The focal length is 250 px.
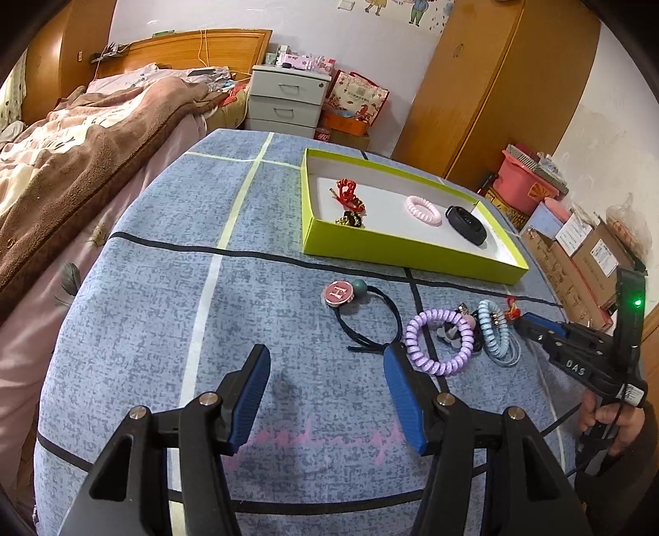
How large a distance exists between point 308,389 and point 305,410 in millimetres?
12

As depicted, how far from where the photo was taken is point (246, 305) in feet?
0.503

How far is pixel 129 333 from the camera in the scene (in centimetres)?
11.3

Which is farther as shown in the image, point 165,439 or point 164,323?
point 164,323

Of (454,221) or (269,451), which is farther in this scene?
(454,221)

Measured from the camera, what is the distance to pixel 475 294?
22.5 cm

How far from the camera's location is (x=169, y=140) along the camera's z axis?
47.1cm

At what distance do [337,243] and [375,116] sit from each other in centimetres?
160.3

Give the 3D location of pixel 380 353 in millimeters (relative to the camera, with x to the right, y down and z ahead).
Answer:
(35, 45, 157)

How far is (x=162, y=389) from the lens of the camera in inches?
4.07

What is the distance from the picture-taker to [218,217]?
19.6 cm

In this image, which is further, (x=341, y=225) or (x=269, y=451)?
(x=341, y=225)

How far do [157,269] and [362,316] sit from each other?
0.147 meters

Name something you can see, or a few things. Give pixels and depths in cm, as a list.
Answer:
- pink round charm [338, 294]: 17.0 cm

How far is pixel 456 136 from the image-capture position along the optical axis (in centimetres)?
90.1

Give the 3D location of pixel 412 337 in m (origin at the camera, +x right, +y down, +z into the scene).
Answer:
(0.060, 0.037, 0.165)

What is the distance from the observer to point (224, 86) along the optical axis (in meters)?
0.991

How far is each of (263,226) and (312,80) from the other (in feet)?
3.922
